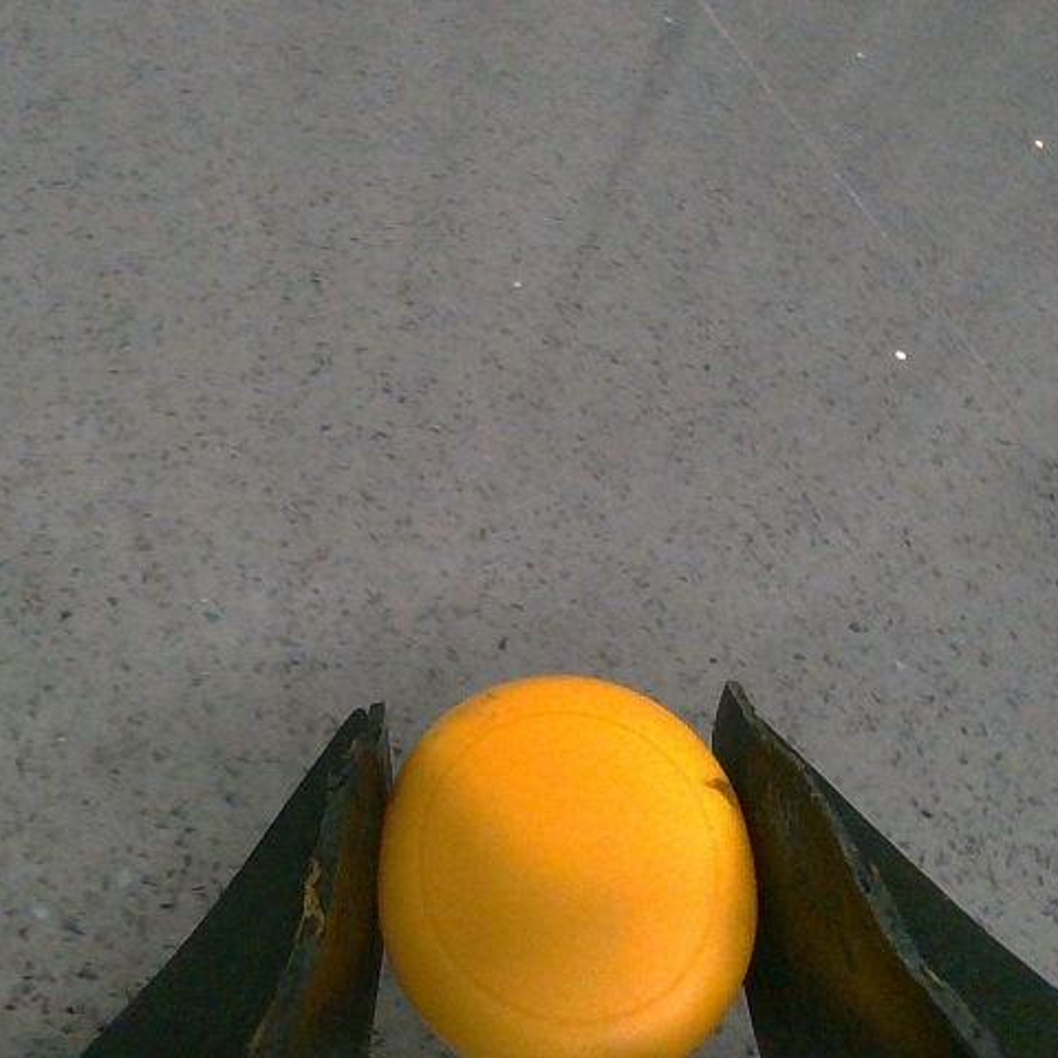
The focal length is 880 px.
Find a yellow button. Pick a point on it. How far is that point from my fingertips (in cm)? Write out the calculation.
Where the fingertips would meet: at (532, 727), depth ≈ 10.2 cm
Yellow button: at (567, 871), depth ≈ 8.0 cm
Forward = object depth − fingertip depth = 8.0 − 10.2 = -2.2 cm
Right of the fingertips ≈ 0.1 cm
Down from the fingertips ≈ 0.9 cm
Distance = √(forward² + right² + down²) = √((-2.2)² + 0.1² + 0.9²) = 2.4 cm
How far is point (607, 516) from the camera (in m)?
0.238
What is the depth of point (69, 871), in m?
0.168
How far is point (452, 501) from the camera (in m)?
0.232
